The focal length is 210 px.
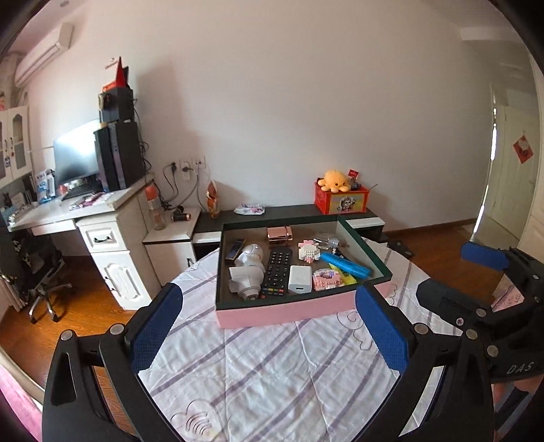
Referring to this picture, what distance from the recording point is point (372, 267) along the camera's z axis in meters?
0.34

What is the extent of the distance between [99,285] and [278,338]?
5.516ft

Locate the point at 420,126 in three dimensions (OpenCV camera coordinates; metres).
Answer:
(1.299, -0.822, 1.283)

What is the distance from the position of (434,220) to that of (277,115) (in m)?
1.95

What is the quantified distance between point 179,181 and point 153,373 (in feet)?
4.08

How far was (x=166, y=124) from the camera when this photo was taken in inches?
43.41

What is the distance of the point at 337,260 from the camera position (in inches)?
14.66

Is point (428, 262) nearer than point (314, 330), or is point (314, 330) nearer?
point (314, 330)

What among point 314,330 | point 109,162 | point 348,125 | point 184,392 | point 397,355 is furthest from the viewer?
point 348,125

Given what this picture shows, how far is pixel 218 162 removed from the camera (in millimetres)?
1265

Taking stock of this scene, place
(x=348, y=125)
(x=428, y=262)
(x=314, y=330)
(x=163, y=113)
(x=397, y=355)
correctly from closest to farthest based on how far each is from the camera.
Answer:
1. (x=397, y=355)
2. (x=314, y=330)
3. (x=163, y=113)
4. (x=348, y=125)
5. (x=428, y=262)

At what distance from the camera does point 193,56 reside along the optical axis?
3.043 ft

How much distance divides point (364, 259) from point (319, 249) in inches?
4.21

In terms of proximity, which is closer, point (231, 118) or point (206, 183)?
point (231, 118)

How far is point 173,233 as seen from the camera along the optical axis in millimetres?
1084

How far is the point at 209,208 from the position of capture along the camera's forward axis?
128.6cm

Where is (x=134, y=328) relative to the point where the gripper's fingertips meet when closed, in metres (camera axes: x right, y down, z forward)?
(-0.055, 0.009, -0.064)

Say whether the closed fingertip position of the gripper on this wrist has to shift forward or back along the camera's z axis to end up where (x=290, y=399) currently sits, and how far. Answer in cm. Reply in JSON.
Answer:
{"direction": "forward", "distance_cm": 5.1}

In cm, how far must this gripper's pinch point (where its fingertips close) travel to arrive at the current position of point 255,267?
21.0

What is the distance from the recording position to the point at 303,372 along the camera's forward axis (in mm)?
217

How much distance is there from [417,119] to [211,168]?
1.69 meters

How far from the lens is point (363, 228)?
1177 millimetres

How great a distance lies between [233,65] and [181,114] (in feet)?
1.47

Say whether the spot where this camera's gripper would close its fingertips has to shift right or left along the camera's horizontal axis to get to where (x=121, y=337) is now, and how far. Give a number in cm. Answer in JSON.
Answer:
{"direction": "left", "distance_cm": 5.8}

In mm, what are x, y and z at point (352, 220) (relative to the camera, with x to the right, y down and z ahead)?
(525, -21, 1226)

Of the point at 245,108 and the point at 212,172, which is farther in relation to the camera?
the point at 212,172

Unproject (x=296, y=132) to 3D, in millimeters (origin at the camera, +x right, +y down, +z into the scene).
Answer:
(187, -582, 1244)
